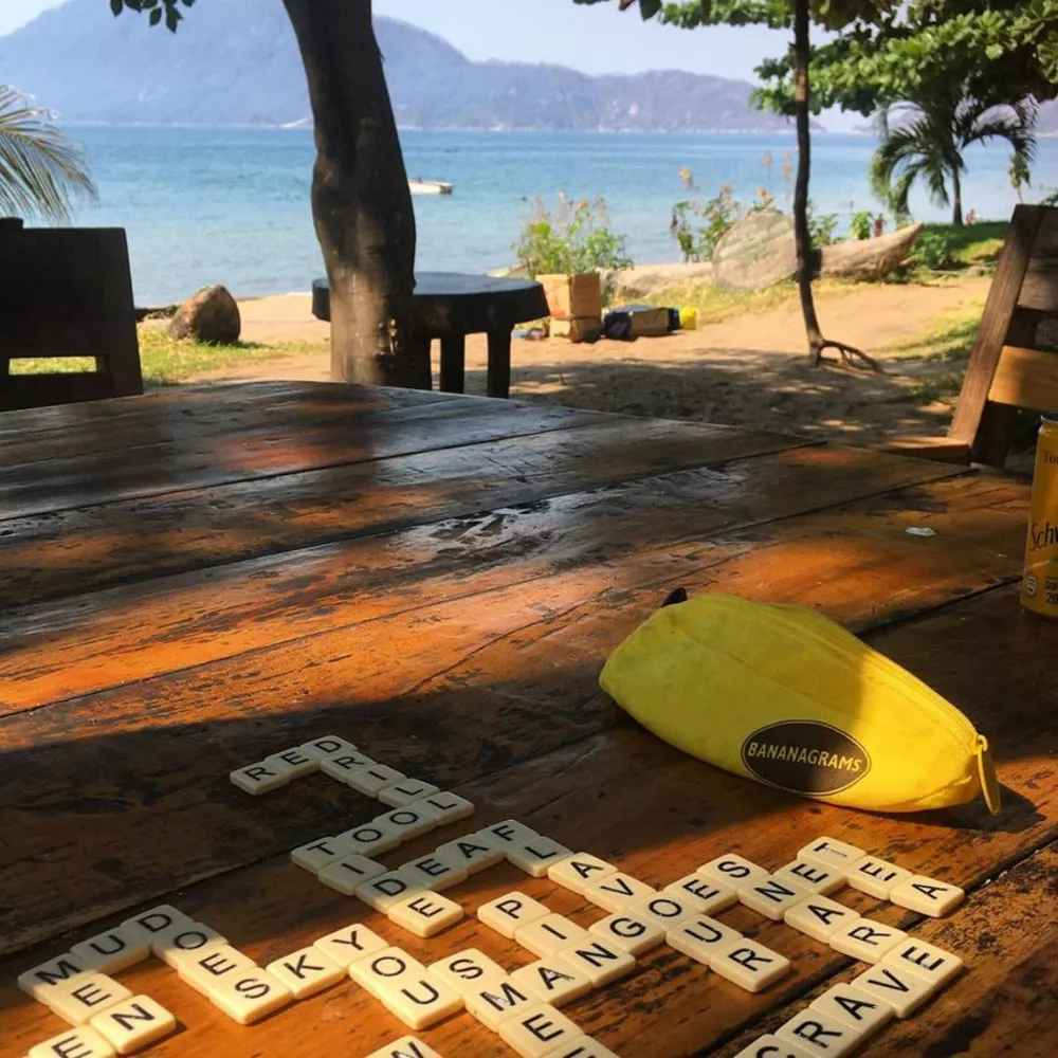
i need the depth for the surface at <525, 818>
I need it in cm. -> Around 87.9 centimetres
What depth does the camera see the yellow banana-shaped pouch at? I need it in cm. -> Around 88.5 centimetres
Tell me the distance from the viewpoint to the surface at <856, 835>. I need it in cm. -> Around 87.7 centimetres
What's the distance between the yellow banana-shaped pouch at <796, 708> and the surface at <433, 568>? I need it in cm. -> Around 19.6 centimetres
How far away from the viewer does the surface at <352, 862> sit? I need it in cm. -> Around 86.5 centimetres
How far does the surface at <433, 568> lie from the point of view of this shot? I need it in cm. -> Around 98.5 centimetres
